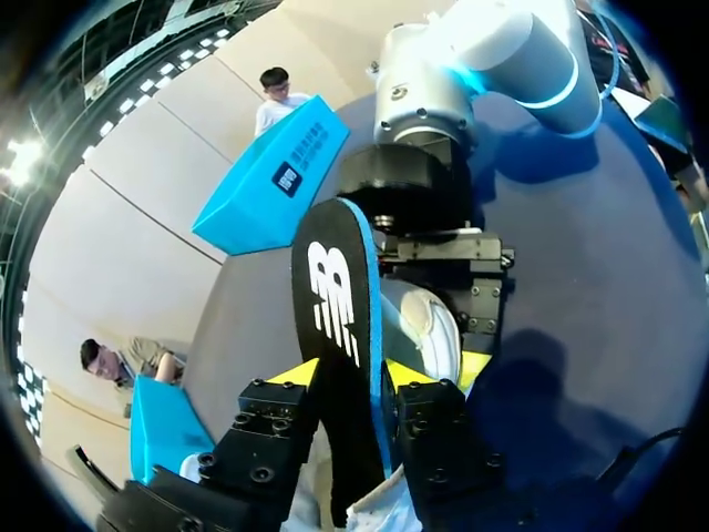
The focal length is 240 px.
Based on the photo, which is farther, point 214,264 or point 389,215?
point 214,264

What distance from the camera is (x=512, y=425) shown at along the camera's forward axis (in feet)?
0.388

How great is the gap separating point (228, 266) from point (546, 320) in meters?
0.651

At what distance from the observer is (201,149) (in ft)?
4.672

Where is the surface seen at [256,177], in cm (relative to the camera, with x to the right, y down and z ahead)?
(-16.1, -15.6, 34.8)

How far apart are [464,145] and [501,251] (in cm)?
10.0

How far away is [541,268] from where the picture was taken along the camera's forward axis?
0.160 m

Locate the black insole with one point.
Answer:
[332,300]

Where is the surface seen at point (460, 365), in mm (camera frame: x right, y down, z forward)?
(65, 57, 123)

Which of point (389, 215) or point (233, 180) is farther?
point (233, 180)

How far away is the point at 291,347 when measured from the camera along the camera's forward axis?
0.955 feet

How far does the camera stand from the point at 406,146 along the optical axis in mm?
108

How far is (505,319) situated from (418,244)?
102 millimetres

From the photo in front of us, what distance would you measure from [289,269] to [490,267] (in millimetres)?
315

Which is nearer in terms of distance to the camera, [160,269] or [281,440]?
[281,440]

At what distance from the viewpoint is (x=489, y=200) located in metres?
0.224

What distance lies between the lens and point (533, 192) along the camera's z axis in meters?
0.192

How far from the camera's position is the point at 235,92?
155.4cm
